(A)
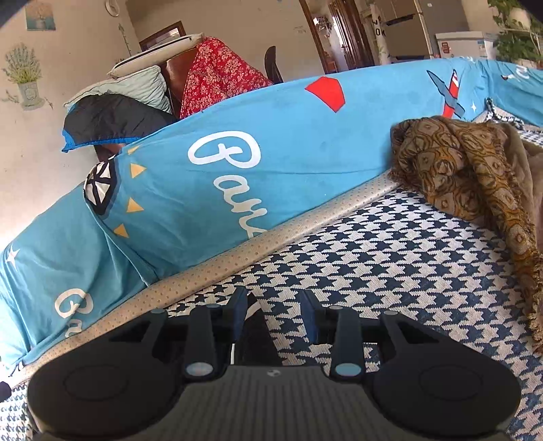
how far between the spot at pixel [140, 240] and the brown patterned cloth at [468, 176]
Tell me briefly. The distance is about 398 mm.
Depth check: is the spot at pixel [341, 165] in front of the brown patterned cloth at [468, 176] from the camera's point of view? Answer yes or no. no
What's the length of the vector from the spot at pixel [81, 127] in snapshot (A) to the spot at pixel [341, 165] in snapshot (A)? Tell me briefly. Somewhere around 1053 mm.
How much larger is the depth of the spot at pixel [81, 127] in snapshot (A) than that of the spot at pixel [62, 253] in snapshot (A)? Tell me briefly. About 513 mm.
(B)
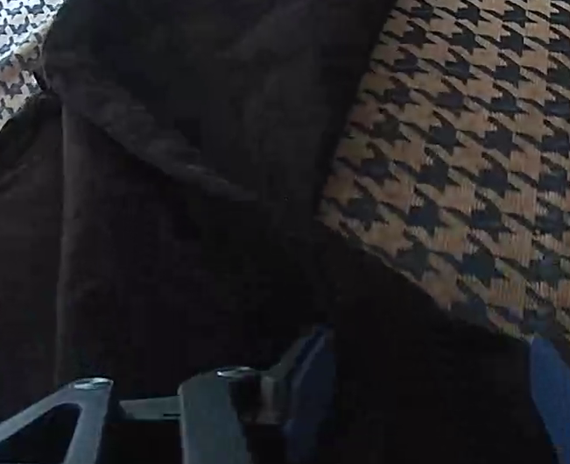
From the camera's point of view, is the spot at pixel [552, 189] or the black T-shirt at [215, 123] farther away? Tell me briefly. The black T-shirt at [215, 123] is the more distant one.
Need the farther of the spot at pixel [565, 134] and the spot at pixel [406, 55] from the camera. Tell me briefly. The spot at pixel [406, 55] is further.
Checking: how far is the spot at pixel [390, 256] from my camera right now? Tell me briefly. The spot at pixel [390, 256] sits about 232 mm away.
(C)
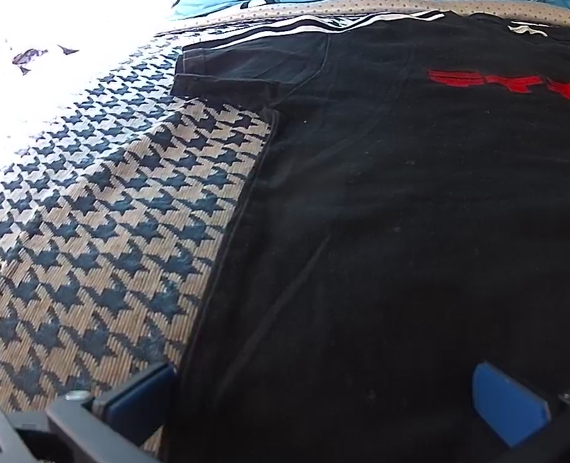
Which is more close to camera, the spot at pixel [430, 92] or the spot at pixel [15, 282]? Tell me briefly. Pretty sure it's the spot at pixel [15, 282].
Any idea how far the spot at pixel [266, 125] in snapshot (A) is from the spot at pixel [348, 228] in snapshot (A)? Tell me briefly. About 160 mm, straight-line.
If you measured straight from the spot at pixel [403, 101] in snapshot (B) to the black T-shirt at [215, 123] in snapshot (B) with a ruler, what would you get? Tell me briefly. 85 mm or so.
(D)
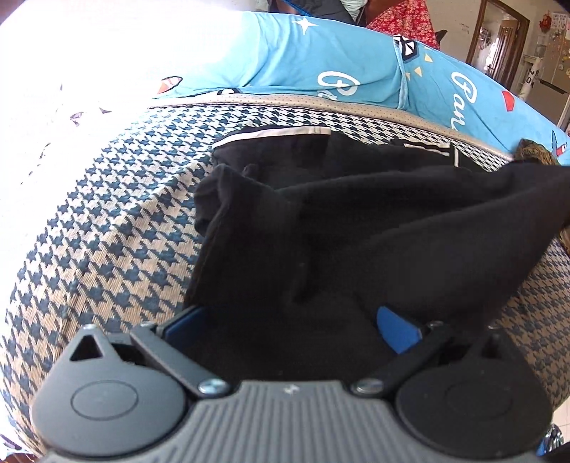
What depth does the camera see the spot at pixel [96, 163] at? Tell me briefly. The camera is 251 mm from the spot at pixel [96, 163].
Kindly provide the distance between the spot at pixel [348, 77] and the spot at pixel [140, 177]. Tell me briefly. Best guess: 392 mm.
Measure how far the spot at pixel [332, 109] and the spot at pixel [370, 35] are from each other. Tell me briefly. Estimated: 187 mm.
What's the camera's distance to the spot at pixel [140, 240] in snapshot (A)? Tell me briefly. 271 mm from the camera.
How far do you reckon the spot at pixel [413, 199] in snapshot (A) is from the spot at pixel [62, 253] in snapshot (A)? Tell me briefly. Close to 462 mm.
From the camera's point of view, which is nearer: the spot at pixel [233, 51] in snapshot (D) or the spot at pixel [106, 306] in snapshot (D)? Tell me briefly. Pretty sure it's the spot at pixel [106, 306] in snapshot (D).
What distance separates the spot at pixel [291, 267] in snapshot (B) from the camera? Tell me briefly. That's 224 mm.
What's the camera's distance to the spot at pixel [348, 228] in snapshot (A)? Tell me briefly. That's 283 mm.
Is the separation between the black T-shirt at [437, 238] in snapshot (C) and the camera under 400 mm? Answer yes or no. yes
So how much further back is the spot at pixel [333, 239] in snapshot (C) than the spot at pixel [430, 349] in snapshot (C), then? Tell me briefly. 44 mm, approximately.
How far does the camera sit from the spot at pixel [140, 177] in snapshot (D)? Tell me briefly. Its depth is about 249 mm.
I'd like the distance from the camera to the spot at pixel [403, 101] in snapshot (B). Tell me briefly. Around 282 mm.
